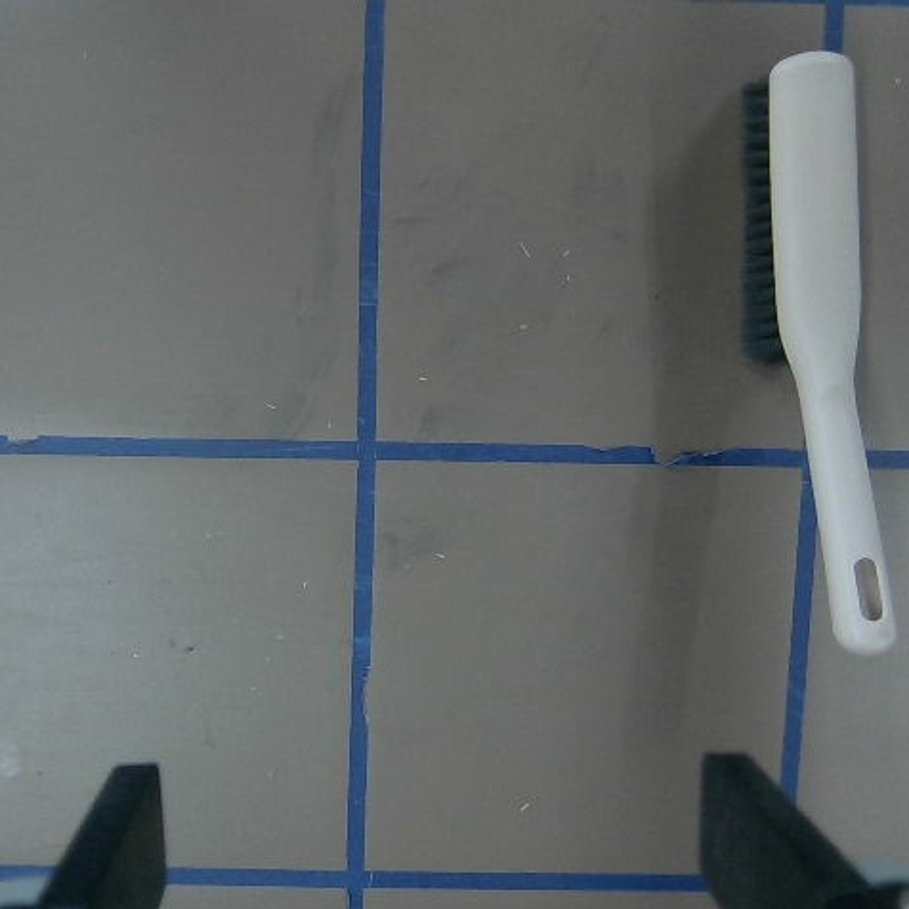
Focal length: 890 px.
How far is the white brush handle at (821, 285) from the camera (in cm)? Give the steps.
True size ≈ 27.1 cm
Edge pixels: (804, 55), (849, 651)
Size in pixels = sqrt((849 - 804)^2 + (651 - 55)^2) = 598 px
Distance = focal length * true size / size in pixels = 890 * 27.1 / 598 = 40.3 cm
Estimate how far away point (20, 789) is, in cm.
48.7
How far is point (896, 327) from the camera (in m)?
0.465
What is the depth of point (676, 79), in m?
0.452
